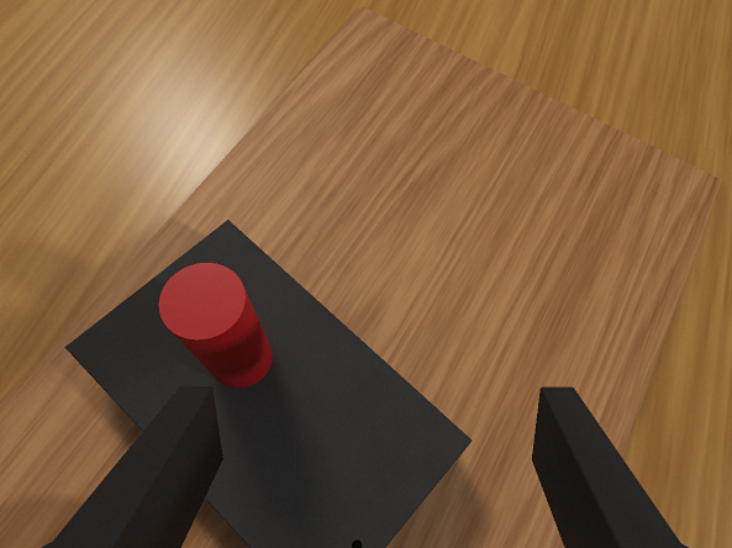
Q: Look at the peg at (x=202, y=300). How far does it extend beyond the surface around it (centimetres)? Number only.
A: 6.8
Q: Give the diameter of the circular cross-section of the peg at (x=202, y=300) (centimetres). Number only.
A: 2.7
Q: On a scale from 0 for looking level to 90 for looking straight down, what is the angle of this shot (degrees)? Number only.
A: 64
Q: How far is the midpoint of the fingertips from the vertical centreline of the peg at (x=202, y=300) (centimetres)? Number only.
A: 7.1
